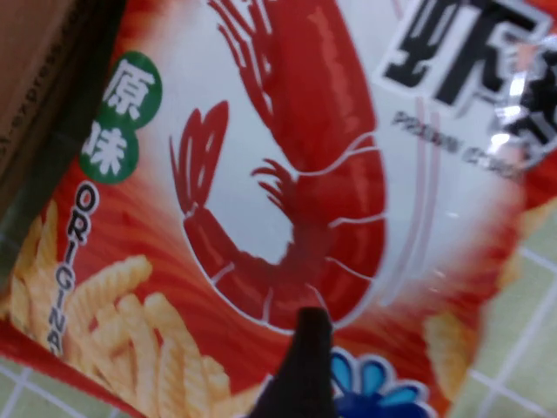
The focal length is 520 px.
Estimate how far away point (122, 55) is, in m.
0.134
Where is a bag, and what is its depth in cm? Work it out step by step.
Pixel: (285, 158)
Edges: (44, 209), (533, 209)
Size in the image = 533 - 44 = 489 px
Actual size ≈ 13.0 cm
Depth = focal length · actual size / size in the image = 520 · 13.0 / 489 = 13.8 cm
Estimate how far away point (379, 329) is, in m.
0.131
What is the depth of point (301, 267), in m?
0.131
